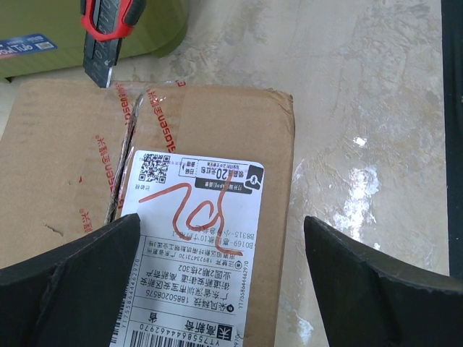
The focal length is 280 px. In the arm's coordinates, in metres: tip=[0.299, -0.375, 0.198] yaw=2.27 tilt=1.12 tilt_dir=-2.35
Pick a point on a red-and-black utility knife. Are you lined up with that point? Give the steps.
Red-and-black utility knife: pixel (110, 21)
Spot straight below the gripper: (220, 222)
Gap right in the image ~ -0.062 m
Gap up in the image ~ 0.114 m
Image right, in the arm's axes = (cos(yaw), sin(yaw)) = (cos(2.27), sin(2.27)) = (-0.644, 0.765)
Image up, in the arm's axes = (-sin(yaw), cos(yaw)) = (-0.765, -0.644)
Move = gap right * image right + gap up * image up = -0.062 * (-0.644, 0.765) + 0.114 * (-0.765, -0.644) = (-0.047, -0.121) m
Target = tip + move = (0.299, -0.375) + (-0.047, -0.121) = (0.252, -0.496) m
Distance to move = sqrt((-0.047)**2 + (-0.121)**2) = 0.130 m
Lined up (within 0.02 m)? 0.130 >= 0.02, so no
